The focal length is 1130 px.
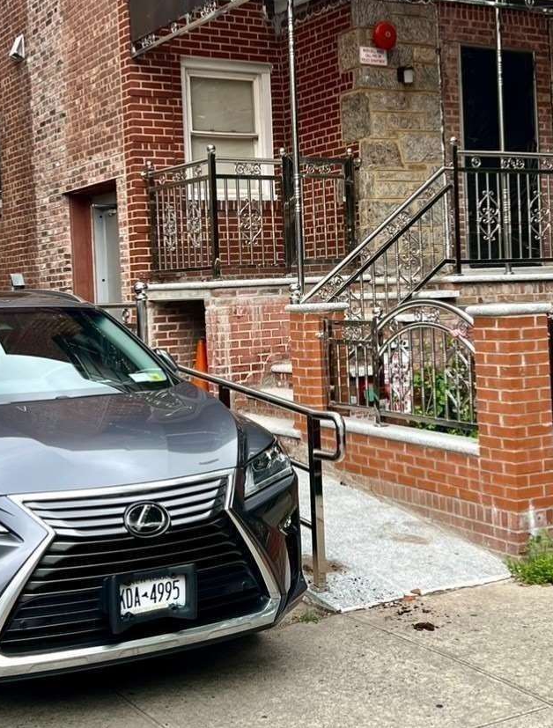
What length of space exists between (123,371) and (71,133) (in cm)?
808

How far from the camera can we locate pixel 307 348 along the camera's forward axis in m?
8.40

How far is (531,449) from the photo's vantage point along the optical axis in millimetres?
6539

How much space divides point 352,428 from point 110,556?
3.77 meters

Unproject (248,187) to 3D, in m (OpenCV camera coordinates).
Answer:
(-0.29, -1.83, 11.62)

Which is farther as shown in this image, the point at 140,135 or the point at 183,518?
the point at 140,135

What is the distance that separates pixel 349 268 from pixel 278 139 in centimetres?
268

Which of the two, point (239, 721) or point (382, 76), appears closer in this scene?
point (239, 721)

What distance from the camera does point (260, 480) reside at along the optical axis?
192 inches

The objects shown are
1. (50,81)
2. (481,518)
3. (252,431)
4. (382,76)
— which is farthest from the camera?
(50,81)

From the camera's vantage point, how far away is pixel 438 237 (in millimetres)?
11320

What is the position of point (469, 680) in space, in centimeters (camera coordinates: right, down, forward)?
(82, 133, 497)

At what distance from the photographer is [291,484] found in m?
5.04

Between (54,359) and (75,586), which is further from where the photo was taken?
(54,359)

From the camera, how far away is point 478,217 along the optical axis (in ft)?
36.3

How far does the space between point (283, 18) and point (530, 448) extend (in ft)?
24.0

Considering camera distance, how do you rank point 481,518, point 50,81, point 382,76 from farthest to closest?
point 50,81, point 382,76, point 481,518

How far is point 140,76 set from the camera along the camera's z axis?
11718mm

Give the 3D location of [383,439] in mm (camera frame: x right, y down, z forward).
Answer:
(716, 498, 7667)

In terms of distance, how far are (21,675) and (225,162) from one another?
7704mm

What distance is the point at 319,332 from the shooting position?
8.32 m

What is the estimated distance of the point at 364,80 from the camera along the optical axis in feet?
37.7

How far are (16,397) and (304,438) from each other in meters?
3.74
